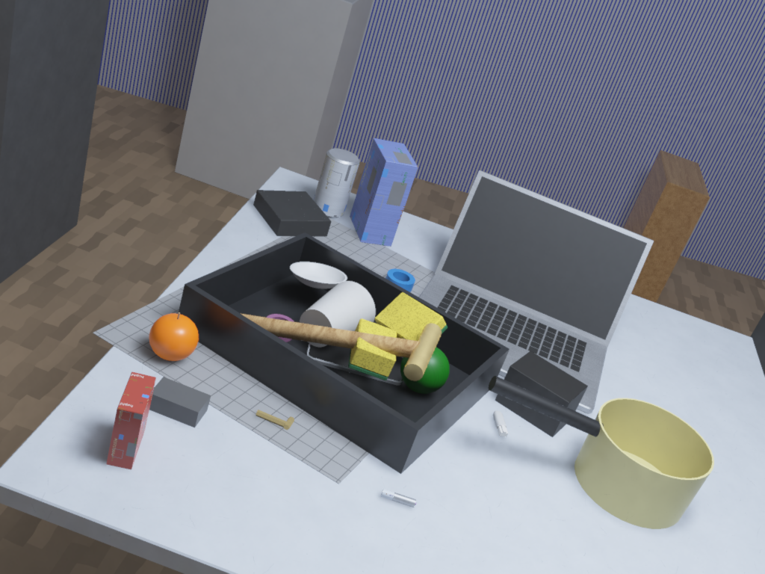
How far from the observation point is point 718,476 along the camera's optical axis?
1.425 m

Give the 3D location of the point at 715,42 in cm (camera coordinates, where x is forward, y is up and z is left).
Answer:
(420.8, 111.4, -152.0)

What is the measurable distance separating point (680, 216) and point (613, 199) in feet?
2.845

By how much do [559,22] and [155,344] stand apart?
3402 mm

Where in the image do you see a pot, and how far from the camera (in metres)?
[640,440], 1.389 metres

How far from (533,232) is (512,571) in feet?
2.388

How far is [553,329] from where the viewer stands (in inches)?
64.86

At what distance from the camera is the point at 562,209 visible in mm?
1677

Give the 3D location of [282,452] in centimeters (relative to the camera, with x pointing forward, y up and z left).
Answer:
(118.1, -21.2, 12.8)

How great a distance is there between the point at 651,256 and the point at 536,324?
7.755 feet

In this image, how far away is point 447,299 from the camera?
5.351 feet

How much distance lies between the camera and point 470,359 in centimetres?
144.8

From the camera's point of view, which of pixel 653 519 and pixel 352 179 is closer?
pixel 653 519

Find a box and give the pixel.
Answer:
[545, 386]

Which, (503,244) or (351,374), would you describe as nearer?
(351,374)

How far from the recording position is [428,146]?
4508 mm

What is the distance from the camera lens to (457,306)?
63.69 inches

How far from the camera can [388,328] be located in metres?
1.348

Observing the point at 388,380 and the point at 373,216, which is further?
the point at 373,216
